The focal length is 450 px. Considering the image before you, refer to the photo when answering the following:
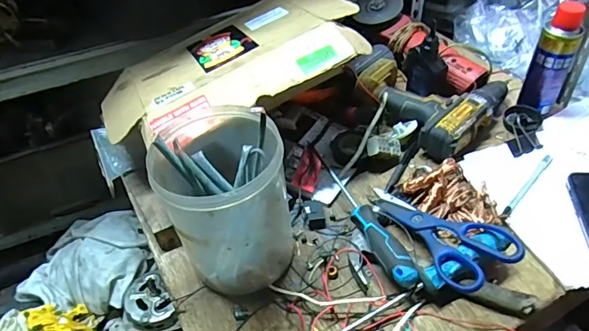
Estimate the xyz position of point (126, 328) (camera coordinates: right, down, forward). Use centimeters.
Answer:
(-30.1, 29.2, 79.7)

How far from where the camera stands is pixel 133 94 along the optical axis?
0.610 meters

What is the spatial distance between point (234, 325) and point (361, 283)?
0.152 m

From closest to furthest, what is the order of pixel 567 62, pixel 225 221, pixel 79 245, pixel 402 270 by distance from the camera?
1. pixel 225 221
2. pixel 402 270
3. pixel 567 62
4. pixel 79 245

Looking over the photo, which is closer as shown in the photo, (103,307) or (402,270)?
(402,270)

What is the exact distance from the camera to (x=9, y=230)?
0.924 m

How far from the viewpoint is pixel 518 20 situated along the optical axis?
0.829 m

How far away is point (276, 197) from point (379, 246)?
138 millimetres

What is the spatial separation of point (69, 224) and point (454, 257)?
83.2 centimetres

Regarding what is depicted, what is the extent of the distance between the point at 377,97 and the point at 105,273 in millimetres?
576

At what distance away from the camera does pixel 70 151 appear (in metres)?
0.910

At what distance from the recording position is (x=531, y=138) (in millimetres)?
636

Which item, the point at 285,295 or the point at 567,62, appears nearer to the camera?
the point at 285,295

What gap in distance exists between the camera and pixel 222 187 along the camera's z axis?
0.491m

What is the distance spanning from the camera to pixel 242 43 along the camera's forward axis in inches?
23.77

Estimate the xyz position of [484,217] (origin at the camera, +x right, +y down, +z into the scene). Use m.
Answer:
(0.236, 0.065, 0.555)

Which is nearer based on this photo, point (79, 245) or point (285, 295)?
point (285, 295)

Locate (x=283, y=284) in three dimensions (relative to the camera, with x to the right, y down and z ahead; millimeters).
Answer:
(-14, 142, 531)

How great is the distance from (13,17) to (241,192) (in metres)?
0.594

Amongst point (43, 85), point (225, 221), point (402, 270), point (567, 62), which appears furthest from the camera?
point (43, 85)

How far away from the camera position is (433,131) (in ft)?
2.019

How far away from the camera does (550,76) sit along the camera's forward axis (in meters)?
0.660

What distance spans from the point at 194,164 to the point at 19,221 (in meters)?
0.646
